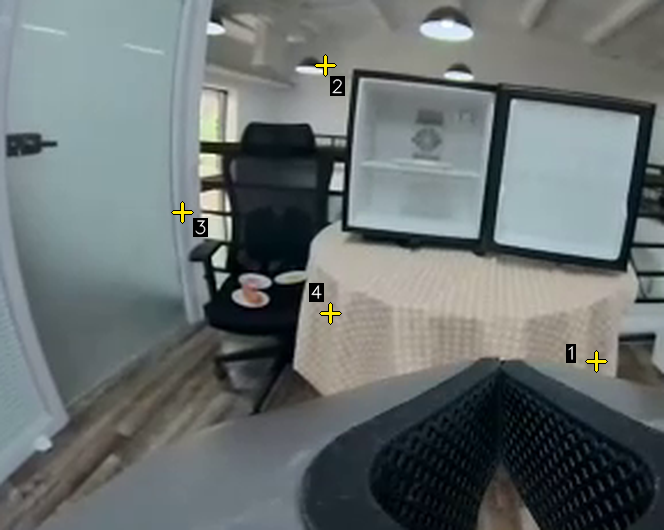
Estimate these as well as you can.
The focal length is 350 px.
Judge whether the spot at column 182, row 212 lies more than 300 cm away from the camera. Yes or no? no
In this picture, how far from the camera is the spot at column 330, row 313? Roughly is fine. about 86 cm
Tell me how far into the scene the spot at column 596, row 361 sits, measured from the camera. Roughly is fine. about 64 cm
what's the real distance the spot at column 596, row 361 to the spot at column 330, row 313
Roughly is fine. about 63 cm
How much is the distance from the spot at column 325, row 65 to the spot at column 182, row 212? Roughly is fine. about 369 cm
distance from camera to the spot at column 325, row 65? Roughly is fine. about 464 cm
